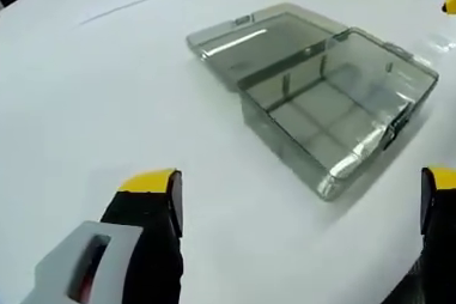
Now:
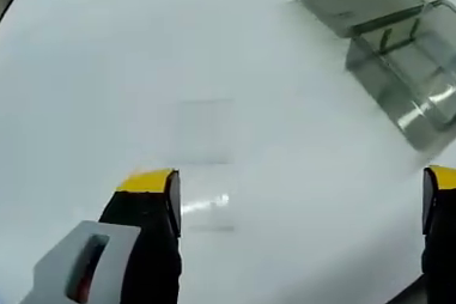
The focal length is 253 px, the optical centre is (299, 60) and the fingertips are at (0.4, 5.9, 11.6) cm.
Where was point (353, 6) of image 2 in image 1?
[250, 55]
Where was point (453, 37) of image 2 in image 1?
[368, 67]
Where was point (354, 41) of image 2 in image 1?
[244, 95]
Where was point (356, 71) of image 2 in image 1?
[254, 127]
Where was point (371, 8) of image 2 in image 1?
[271, 54]
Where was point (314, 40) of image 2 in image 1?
[214, 97]
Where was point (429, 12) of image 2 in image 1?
[334, 46]
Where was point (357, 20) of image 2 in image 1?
[248, 72]
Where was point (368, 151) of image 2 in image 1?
[271, 212]
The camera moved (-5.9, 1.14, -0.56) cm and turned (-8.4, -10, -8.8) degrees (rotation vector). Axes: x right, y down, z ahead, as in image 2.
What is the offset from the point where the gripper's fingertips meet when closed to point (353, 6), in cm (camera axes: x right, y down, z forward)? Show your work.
Same point in image 1: (250, 55)
Lens distortion: small
Corrected for the turn = (250, 55) rotated by (8.4, 10, 8.8) degrees = (298, 14)
Disparity in x = 298 - 353 = -55 px
Pixels from centre = 298 - 299 = -1 px
Depth = (focal length · move right - pixels from centre · move ahead) / disparity = (253 · (-5.9) - (-1) · (-0.56)) / (-55) = (-1492.7 - 0.56) / (-55) = -1493.26 / (-55) = 27.2 cm
Right of the camera ≈ 6.0 cm
Down from the camera ≈ -6.0 cm
Offset = (right, down, depth) - fingertips = (6.0, -6.0, 27.2) - (0.4, 5.9, 11.6) = (5.6, -11.9, 15.6) cm
Would closing now pinch that exact spot? no
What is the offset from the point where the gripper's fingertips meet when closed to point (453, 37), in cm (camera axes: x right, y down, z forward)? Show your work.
Same point in image 1: (368, 67)
Lens distortion: too large to triangulate
Depth by eye ≈ 27.2 cm
Right of the camera ≈ 19.1 cm
Down from the camera ≈ -2.9 cm
Offset = (right, down, depth) - fingertips = (19.1, -2.9, 27.2) - (0.4, 5.9, 11.6) = (18.7, -8.8, 15.6) cm
Would closing now pinch that exact spot? no
